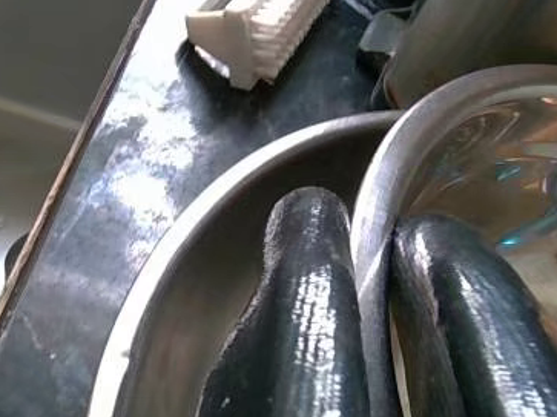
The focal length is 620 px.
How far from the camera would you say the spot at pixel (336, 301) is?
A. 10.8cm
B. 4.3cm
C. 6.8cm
C. 6.8cm
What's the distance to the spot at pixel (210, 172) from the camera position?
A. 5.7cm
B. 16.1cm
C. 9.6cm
B. 16.1cm
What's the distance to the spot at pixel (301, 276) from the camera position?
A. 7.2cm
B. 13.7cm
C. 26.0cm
A. 7.2cm
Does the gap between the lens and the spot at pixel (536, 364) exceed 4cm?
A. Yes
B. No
A. Yes
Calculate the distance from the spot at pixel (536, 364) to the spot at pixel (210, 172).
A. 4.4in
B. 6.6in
A. 4.4in
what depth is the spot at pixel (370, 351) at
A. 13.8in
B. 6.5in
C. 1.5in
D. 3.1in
D. 3.1in
